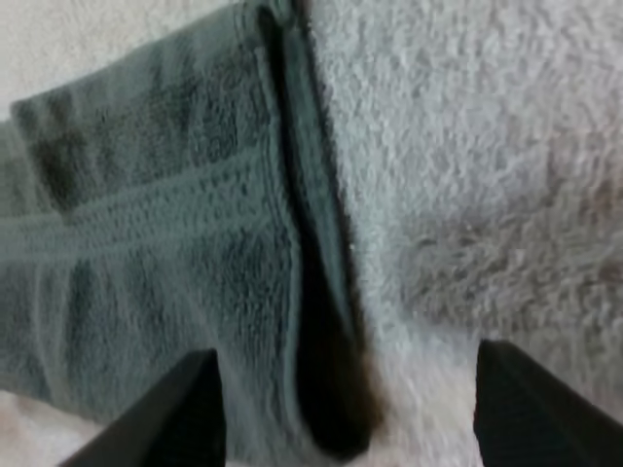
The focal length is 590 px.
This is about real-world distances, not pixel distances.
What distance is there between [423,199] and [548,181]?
0.031m

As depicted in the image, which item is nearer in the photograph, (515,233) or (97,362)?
(515,233)

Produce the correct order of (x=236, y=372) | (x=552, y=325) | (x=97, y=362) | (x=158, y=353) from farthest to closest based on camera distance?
(x=97, y=362) → (x=158, y=353) → (x=236, y=372) → (x=552, y=325)

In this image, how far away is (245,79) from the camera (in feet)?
0.577

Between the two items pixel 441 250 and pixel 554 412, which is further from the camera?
pixel 441 250

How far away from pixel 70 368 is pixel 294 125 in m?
0.198

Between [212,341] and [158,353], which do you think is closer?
[212,341]

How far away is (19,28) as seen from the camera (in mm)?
286

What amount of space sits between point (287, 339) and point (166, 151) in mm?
81

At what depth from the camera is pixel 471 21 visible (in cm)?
13.3

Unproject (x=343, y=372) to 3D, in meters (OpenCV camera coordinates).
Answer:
(0.007, 0.038, 0.174)

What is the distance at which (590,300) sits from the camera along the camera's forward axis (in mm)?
124

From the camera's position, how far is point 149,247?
0.749 feet

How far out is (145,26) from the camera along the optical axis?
217mm

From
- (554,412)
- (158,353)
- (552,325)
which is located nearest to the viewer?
(554,412)

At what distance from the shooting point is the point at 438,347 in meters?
0.151

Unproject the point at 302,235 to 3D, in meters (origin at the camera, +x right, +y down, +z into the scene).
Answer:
(-0.005, -0.002, 0.172)

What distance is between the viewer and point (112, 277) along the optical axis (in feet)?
0.833

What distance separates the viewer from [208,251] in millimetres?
200

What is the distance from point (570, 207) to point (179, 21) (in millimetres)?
144

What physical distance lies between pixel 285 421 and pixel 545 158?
0.376ft

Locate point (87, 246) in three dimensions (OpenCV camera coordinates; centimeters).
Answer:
(-10.1, 0.2, 26.2)

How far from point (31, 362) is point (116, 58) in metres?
0.175
